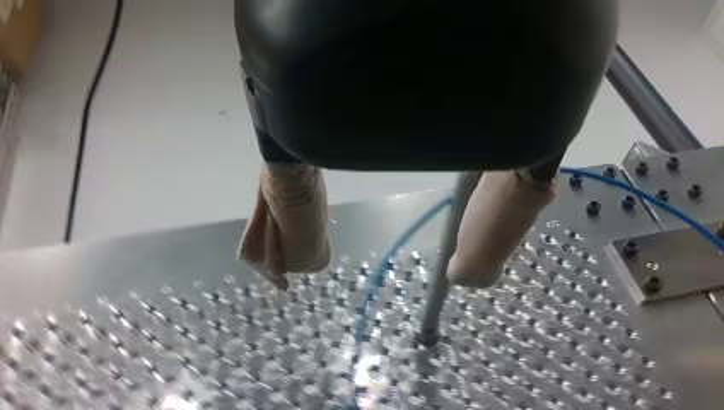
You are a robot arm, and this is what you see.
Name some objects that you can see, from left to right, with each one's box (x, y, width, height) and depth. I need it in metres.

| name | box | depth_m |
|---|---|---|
| blue tube | [350, 196, 102, 212] | 0.356 |
| gray metal rod | [418, 173, 64, 172] | 0.213 |
| gray metal rod | [606, 46, 98, 106] | 0.536 |
| metal bracket plate | [606, 229, 118, 73] | 0.369 |
| metal bracket plate | [623, 147, 101, 82] | 0.422 |

